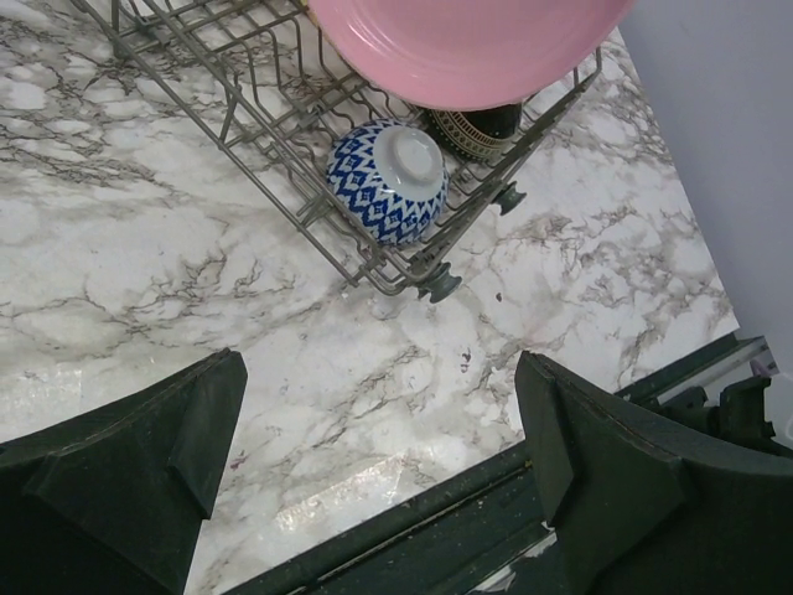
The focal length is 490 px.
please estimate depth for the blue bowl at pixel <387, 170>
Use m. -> 0.392 m.
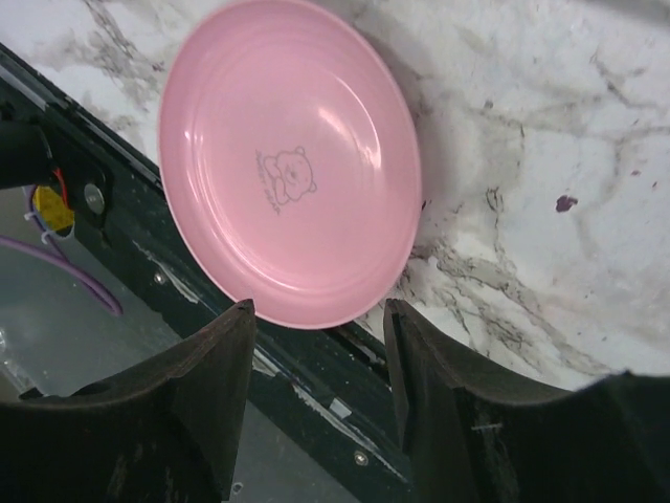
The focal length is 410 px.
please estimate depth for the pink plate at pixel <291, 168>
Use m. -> 0.274 m.
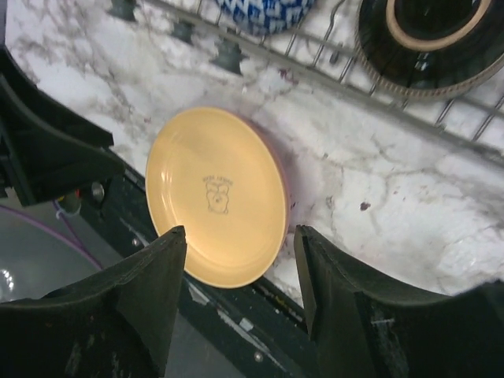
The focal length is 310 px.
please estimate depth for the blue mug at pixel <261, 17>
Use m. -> 0.261 m.
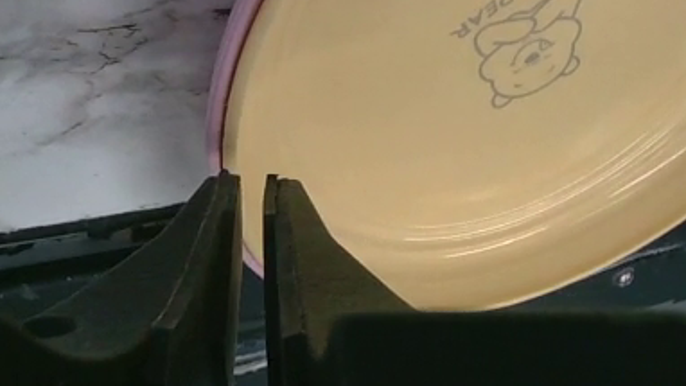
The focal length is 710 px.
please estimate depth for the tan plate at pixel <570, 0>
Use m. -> 0.199 m.
